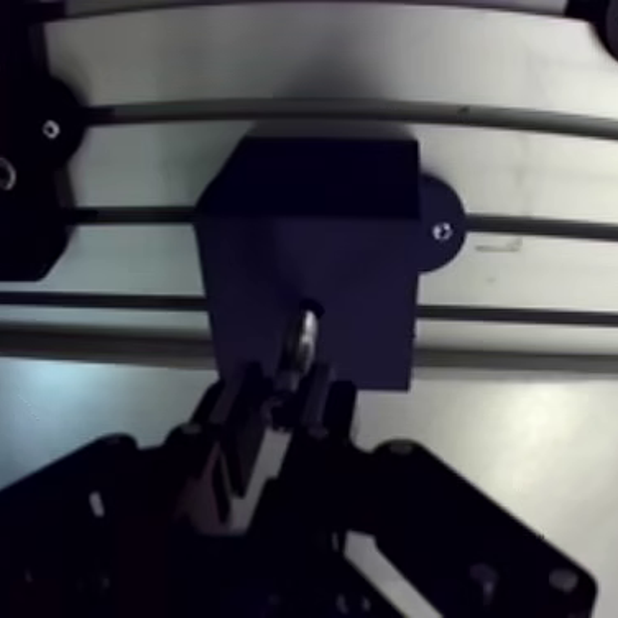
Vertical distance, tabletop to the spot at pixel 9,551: 7.7 inches.
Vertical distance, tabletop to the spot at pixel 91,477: 6.8 inches.
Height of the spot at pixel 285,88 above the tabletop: 0.0 inches.
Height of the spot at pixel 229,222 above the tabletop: 2.7 inches.
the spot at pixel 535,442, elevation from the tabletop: 0.0 inches.
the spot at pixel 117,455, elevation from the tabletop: 6.5 inches.
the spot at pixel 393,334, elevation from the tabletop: 2.7 inches.
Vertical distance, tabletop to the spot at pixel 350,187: 1.8 inches.
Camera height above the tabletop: 9.8 inches.
